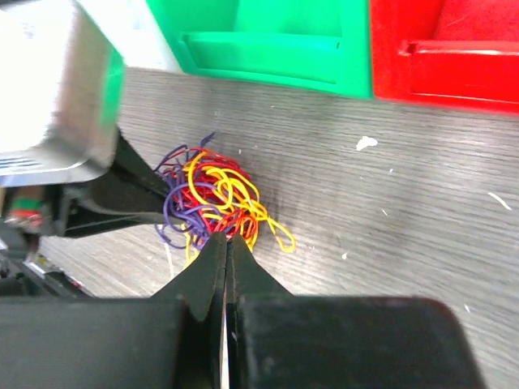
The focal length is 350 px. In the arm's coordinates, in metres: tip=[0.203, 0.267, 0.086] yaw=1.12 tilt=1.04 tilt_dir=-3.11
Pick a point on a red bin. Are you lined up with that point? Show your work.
Red bin: pixel (481, 54)
Where the gripper would land if lowered straight down: (307, 228)
Gap right in the image ≈ 0.088 m
Gap up in the image ≈ 0.067 m
Image right, in the arm's axes = (cos(yaw), sin(yaw)) = (cos(1.12), sin(1.12)) = (0.436, 0.900)
Image up, in the arm's axes = (-sin(yaw), cos(yaw)) = (-0.900, 0.436)
Move = gap right · image right + gap up · image up = 0.088 · (0.436, 0.900) + 0.067 · (-0.900, 0.436) = (-0.022, 0.108) m
New position = tip + move = (0.203, 0.267) + (-0.022, 0.108) = (0.181, 0.375) m
Distance to move = √((-0.022)² + 0.108²) = 0.110 m
Lined up (within 0.02 m)? 0.110 ≥ 0.02, so no
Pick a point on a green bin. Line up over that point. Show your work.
Green bin: pixel (285, 42)
Where the gripper would land if lowered straight down: (307, 228)
Gap right in the image ≈ 0.014 m (measured in the arm's xy plane; from this camera angle, the point appears left of the landing spot)
Gap up in the image ≈ 0.091 m
Image right, in the arm's axes = (cos(yaw), sin(yaw)) = (cos(1.12), sin(1.12)) = (0.436, 0.900)
Image up, in the arm's axes = (-sin(yaw), cos(yaw)) = (-0.900, 0.436)
Move = gap right · image right + gap up · image up = 0.014 · (0.436, 0.900) + 0.091 · (-0.900, 0.436) = (-0.076, 0.052) m
New position = tip + move = (0.203, 0.267) + (-0.076, 0.052) = (0.127, 0.319) m
Distance to move = √((-0.076)² + 0.052²) = 0.092 m
Lined up already (within 0.02 m)? 0.092 ≥ 0.02, so no
